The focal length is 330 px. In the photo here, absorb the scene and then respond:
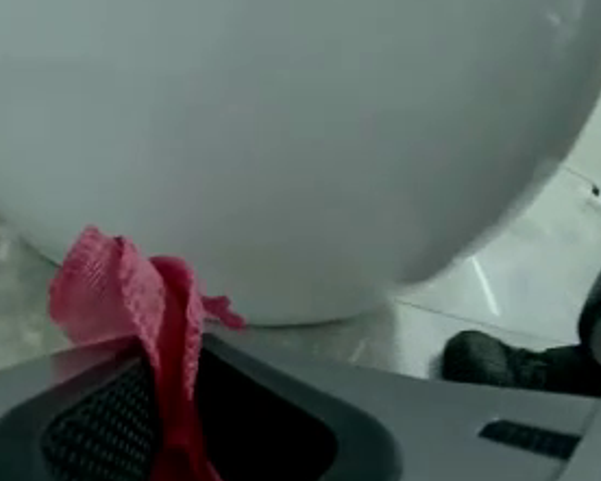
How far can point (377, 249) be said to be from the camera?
0.243 metres

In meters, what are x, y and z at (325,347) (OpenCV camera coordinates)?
(0.029, 0.111, 0.360)

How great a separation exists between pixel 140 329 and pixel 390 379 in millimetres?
65

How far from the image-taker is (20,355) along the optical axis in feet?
0.719

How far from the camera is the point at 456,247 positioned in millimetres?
260

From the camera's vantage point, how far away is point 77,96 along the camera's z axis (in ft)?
0.431

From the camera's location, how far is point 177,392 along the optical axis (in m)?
0.093

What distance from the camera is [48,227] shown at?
7.95 inches

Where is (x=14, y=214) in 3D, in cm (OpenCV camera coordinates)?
(-22.8, -1.3, 19.9)

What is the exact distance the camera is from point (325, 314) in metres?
0.319

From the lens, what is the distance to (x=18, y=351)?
8.66 inches

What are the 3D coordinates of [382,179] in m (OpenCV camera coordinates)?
(0.047, -0.034, 0.195)

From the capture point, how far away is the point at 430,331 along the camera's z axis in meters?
0.433
